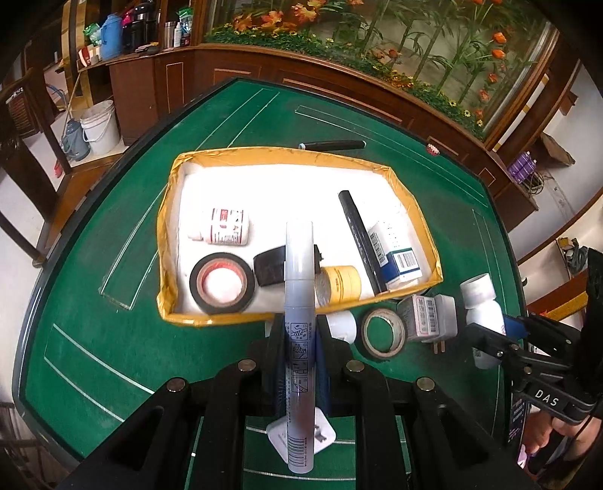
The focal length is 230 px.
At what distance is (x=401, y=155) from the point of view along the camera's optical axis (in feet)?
1.431

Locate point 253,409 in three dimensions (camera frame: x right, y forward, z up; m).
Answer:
(-0.015, 0.064, -0.050)

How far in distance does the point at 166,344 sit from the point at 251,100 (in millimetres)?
489

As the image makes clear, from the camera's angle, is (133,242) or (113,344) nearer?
(113,344)

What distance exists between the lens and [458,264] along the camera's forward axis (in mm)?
319

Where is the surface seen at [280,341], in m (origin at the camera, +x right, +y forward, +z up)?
(-0.007, 0.094, -0.035)

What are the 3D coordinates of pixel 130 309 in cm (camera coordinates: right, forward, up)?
(-16.5, 18.1, -4.9)

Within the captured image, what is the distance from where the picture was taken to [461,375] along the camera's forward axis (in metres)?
0.226

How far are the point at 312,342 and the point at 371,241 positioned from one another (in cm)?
19.2

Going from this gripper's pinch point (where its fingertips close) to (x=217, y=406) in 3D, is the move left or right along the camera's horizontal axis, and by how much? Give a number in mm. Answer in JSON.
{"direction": "left", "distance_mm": 23}

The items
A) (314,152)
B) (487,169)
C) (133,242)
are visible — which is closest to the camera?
(133,242)

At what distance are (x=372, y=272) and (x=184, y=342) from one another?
20.8 cm

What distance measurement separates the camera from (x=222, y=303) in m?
0.195

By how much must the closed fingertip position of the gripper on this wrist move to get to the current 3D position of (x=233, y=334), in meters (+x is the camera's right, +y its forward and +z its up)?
(-0.059, 0.068, -0.034)

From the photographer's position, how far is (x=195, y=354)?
0.592ft

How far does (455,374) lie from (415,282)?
0.146m

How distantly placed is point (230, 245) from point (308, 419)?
7.09 inches

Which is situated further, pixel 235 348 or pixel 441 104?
pixel 441 104

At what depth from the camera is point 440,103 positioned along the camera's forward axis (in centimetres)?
86.5

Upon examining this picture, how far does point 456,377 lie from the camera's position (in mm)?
223

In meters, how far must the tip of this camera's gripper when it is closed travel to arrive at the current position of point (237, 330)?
0.095

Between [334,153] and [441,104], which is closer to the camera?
[334,153]

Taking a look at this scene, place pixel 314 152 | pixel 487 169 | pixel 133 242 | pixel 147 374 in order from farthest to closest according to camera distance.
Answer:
pixel 487 169, pixel 314 152, pixel 133 242, pixel 147 374

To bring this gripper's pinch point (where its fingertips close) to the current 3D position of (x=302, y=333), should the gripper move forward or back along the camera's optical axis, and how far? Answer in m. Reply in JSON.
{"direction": "back", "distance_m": 0.028}

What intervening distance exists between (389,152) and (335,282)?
37.2 cm

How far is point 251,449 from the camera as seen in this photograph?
0.489ft

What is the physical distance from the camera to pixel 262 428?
16.2cm
